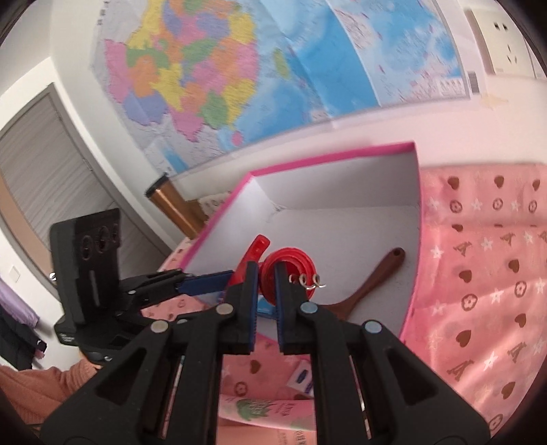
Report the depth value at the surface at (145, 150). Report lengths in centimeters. 68.3 cm
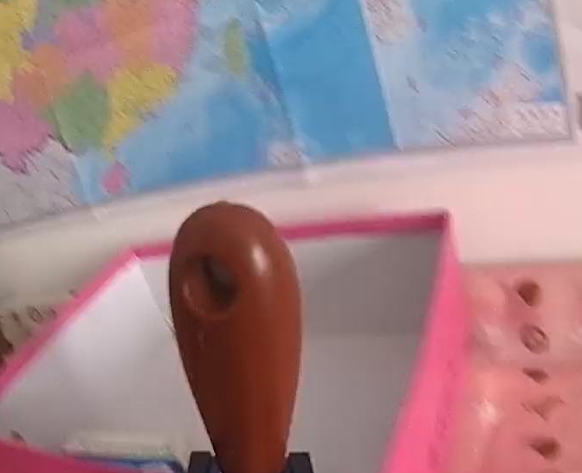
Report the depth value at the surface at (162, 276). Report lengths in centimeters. 48.6 cm
